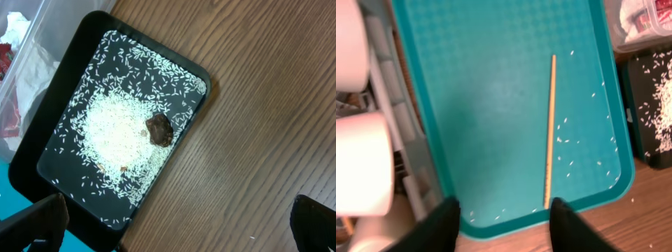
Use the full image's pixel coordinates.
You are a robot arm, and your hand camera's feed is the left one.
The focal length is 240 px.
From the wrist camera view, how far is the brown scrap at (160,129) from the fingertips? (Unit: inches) 8.3 in.
